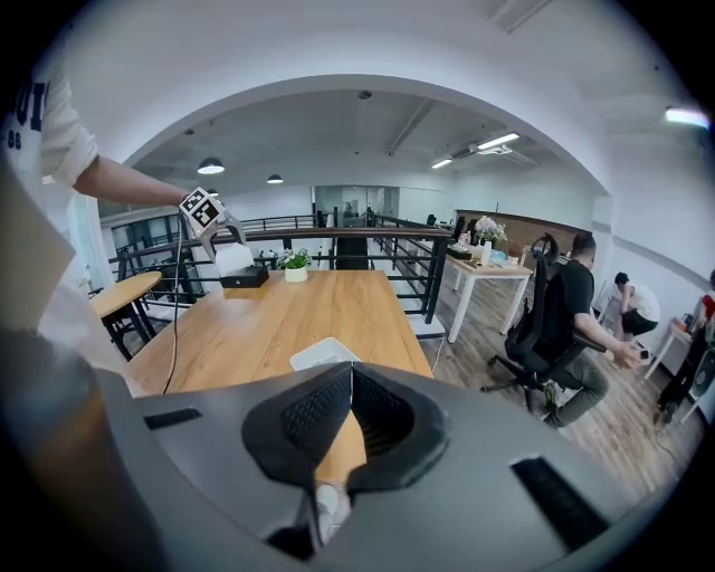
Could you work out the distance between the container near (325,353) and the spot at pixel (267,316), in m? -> 0.32 m.
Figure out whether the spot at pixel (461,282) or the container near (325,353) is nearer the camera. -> The container near (325,353).
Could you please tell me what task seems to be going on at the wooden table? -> Handling tabletop items with hand-held grippers
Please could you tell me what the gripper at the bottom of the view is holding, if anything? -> Nothing
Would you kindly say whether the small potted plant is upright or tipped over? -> Upright
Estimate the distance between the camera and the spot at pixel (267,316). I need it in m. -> 0.60 m.
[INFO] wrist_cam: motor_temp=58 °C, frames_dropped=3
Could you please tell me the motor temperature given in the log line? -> 58 °C
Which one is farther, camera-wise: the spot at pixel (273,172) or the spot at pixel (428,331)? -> The spot at pixel (273,172).
